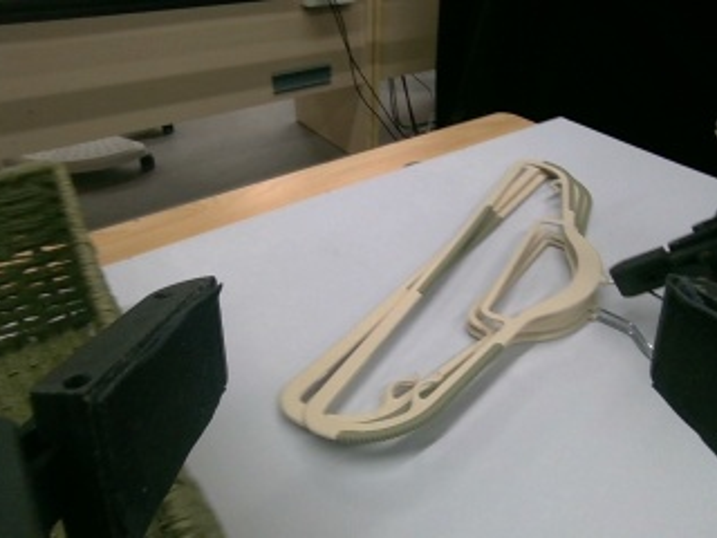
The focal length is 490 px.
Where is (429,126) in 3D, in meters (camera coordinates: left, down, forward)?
(-0.296, -0.591, 2.006)

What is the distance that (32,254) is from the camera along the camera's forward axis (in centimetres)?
32.3

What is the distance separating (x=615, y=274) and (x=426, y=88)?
185.0cm

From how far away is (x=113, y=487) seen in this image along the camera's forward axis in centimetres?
6.3

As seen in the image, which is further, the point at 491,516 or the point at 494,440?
the point at 494,440

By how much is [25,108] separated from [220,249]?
3.684 ft

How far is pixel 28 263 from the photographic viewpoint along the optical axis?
0.32m

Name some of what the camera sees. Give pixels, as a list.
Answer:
- hangers [440, 370]

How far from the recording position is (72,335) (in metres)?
0.35

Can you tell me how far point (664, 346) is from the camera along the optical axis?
0.286 feet

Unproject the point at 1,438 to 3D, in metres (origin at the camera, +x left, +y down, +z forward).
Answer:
(0.042, 0.020, 0.060)

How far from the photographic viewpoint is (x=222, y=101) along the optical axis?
1480 millimetres

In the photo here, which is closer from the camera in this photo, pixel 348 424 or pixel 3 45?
pixel 348 424

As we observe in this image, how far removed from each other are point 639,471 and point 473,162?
390 mm

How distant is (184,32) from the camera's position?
1.33 m

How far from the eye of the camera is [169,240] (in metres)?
0.48

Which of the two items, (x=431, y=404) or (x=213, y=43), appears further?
(x=213, y=43)

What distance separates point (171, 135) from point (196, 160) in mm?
285
